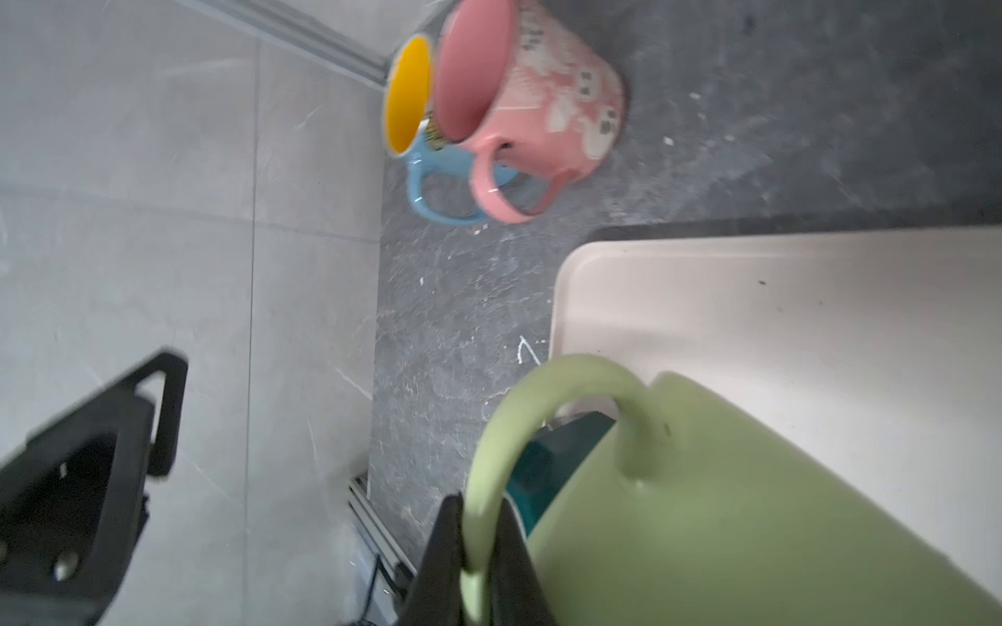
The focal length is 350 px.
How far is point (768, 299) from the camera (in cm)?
19.4
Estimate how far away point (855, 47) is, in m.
0.172
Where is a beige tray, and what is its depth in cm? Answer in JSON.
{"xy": [843, 333], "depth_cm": 17.2}
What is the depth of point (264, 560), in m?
0.608
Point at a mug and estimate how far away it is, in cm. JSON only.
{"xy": [530, 103], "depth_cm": 20.5}
